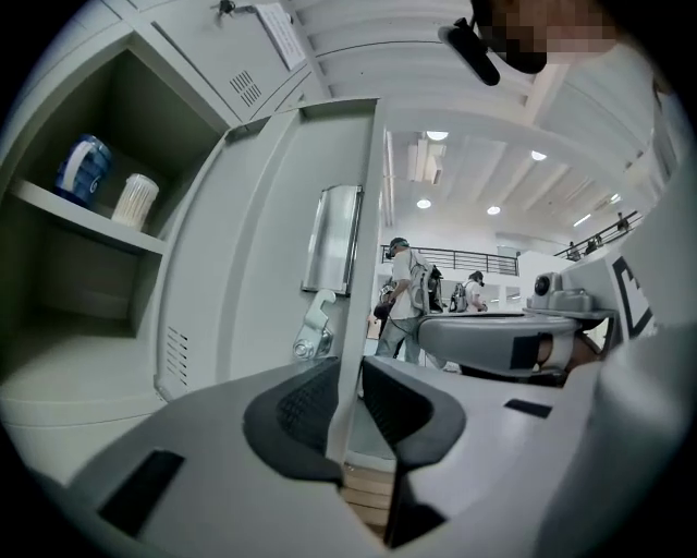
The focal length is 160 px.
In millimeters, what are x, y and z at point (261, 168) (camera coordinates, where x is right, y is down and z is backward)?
(-102, -130, -159)

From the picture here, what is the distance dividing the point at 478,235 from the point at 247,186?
6843 mm

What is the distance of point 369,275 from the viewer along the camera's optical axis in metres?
0.114

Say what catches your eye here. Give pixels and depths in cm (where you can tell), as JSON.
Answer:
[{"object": "door", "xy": [273, 252], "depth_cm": 14.1}, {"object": "blue container", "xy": [82, 169]}, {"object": "white cup", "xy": [134, 199]}]

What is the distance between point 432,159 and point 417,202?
5.389 feet

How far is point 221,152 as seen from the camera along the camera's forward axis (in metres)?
0.189

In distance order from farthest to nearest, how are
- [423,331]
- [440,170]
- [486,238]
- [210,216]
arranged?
[486,238], [440,170], [210,216], [423,331]

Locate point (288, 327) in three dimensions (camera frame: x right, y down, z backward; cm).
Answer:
(-5.1, 4.1, -13.1)

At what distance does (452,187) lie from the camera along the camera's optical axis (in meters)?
4.197

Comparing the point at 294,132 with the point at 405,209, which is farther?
the point at 405,209

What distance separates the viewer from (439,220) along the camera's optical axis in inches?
208.13

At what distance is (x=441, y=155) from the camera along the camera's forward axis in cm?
341.6

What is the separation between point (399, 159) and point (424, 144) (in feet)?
2.658

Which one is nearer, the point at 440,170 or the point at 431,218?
the point at 440,170

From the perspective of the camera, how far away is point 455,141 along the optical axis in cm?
296.5

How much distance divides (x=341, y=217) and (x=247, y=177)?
13.8cm

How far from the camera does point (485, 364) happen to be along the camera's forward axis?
0.065 m

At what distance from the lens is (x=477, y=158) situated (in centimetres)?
308.0
